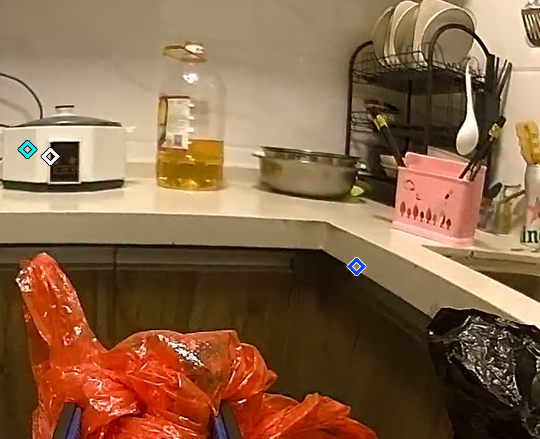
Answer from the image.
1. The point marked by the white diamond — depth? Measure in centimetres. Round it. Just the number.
85
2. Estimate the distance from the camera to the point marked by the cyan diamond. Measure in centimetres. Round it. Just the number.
85
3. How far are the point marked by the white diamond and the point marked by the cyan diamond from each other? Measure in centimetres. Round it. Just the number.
5
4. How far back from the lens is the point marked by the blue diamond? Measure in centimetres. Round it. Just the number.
68
